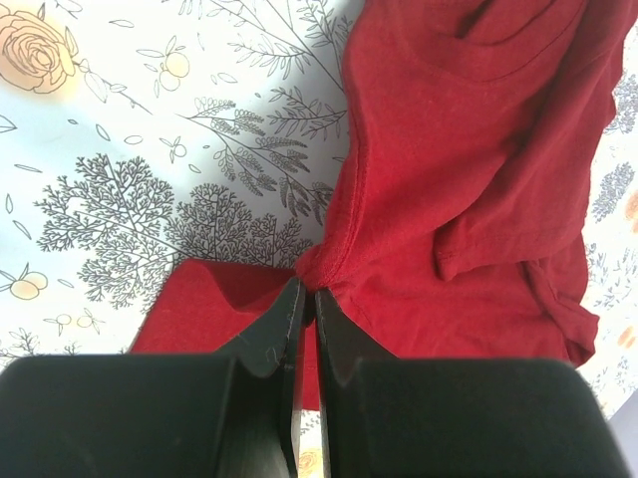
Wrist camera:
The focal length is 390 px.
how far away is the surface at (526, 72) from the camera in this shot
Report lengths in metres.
Roughly 0.25 metres.

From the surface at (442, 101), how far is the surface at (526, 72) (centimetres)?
It comes to 7 centimetres.

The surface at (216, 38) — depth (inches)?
I'd say 7 inches.

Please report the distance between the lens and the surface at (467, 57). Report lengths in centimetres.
22 centimetres, roughly.

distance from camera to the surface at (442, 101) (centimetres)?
The depth is 23 centimetres.

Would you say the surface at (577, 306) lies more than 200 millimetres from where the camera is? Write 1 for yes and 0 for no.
1

